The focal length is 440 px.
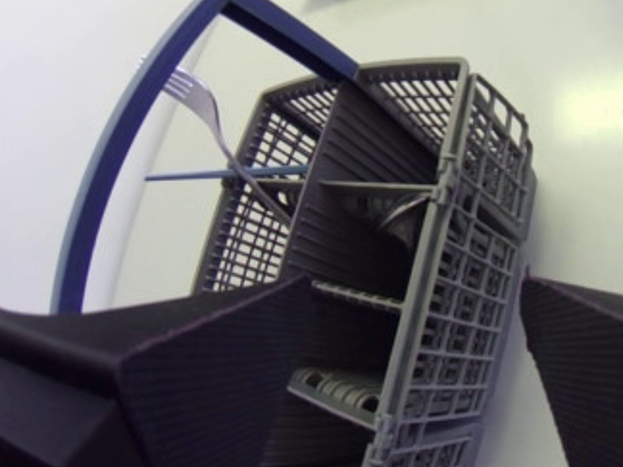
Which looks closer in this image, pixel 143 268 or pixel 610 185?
pixel 610 185

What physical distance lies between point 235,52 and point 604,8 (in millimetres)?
515

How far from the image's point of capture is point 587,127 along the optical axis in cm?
23.0

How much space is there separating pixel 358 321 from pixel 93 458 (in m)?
0.215

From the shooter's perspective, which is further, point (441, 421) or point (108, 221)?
point (108, 221)

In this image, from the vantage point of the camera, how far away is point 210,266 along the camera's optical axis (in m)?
0.260

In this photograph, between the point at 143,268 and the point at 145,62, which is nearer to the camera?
the point at 145,62

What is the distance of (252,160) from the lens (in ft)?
0.885

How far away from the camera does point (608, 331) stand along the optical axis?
0.058 metres

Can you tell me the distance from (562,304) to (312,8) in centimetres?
53.1

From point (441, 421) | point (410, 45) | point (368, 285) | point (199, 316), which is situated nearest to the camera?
point (199, 316)

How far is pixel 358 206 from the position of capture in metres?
0.219

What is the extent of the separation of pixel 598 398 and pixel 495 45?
0.312 meters

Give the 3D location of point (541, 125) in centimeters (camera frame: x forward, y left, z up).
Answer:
(25.4, -15.1, 7.0)

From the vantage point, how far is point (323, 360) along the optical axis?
0.231 m

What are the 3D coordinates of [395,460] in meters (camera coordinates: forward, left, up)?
(0.158, -0.028, -0.093)

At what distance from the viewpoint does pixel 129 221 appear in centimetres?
67.7

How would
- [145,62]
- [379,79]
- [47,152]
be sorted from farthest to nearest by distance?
[47,152], [379,79], [145,62]

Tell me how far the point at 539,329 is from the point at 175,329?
0.251ft

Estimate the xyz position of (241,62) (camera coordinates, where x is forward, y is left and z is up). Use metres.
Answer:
(0.585, 0.108, 0.237)

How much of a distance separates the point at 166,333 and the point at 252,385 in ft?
0.093

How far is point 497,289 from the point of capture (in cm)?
20.4

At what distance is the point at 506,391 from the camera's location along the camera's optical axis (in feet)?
0.738
